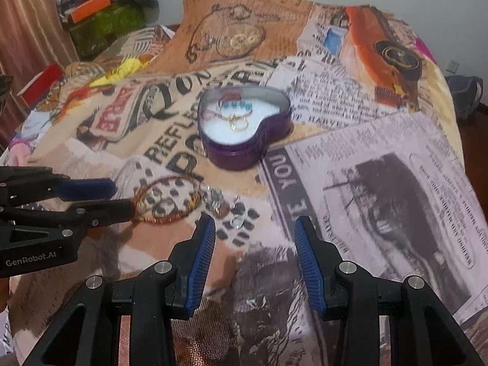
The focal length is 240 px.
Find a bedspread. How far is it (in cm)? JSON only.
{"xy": [254, 345], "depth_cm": 11.0}
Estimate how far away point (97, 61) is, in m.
0.931
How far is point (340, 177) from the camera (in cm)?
20.5
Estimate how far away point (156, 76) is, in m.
0.513
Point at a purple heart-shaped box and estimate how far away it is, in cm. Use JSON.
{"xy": [271, 104], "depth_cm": 25.5}
